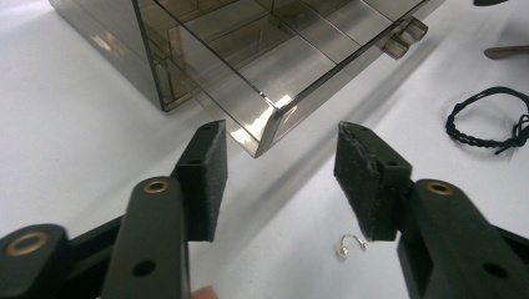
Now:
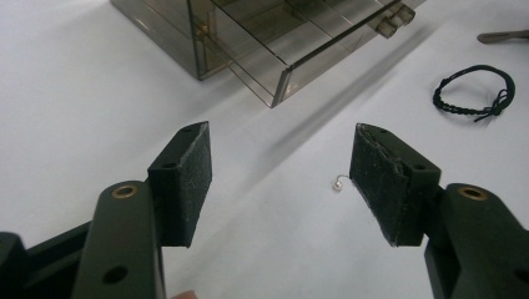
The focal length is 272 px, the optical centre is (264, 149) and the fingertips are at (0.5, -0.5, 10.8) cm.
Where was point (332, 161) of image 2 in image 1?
[334, 216]
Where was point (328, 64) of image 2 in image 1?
[328, 95]
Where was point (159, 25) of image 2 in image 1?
[111, 42]
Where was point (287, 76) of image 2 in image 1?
[276, 122]
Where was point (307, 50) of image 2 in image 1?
[300, 77]
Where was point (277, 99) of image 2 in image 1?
[263, 147]
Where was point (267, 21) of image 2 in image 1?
[249, 35]
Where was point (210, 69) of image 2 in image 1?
[177, 96]
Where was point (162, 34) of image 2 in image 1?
[117, 52]
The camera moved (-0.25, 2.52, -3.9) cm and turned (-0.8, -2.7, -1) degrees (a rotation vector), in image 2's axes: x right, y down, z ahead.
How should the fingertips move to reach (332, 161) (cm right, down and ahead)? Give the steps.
Same point in image 1: (334, 216)
Lens distortion: small
Corrected for the turn = (334, 216) rotated by (0.8, 2.7, 1) degrees = (346, 214)
Disparity in y = 214 - 161 = 53 px
Pixels from centre = 214 - 149 = 65 px
Depth = (focal length * move down - pixels from centre * move ahead) / disparity = (272 * 2.52 - 65 * (-3.9)) / 53 = (685.44 - (-253.5)) / 53 = 938.94 / 53 = 17.7 cm
Right of the camera = (x - centre x) * depth / focal length = (332 - 264) * 17.7 / 272 = 4.4 cm
Down from the camera = (y - centre y) * depth / focal length = (161 - 149) * 17.7 / 272 = 0.8 cm
From the fingertips = (right, down, depth) - fingertips = (4.4, 0.8, 17.7) - (0.5, -0.5, 10.8) = (3.9, 1.3, 6.9) cm
Between the fingers? no
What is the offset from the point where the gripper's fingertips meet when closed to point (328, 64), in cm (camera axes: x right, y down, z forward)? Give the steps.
Same point in image 1: (328, 95)
Lens distortion: small
Corrected for the turn = (328, 95) rotated by (0.8, 2.7, 1) degrees = (343, 92)
Disparity in y = 92 - 64 = 28 px
Pixels from centre = 92 - 149 = -57 px
Depth = (focal length * move down - pixels from centre * move ahead) / disparity = (272 * 2.52 - (-57) * (-3.9)) / 28 = (685.44 - 222.3) / 28 = 463.14 / 28 = 16.5 cm
Right of the camera = (x - centre x) * depth / focal length = (328 - 264) * 16.5 / 272 = 3.9 cm
Down from the camera = (y - centre y) * depth / focal length = (64 - 149) * 16.5 / 272 = -5.2 cm
From the fingertips = (right, down, depth) - fingertips = (3.9, -5.2, 16.5) - (0.5, -0.5, 10.8) = (3.4, -4.7, 5.7) cm
Between the fingers? no
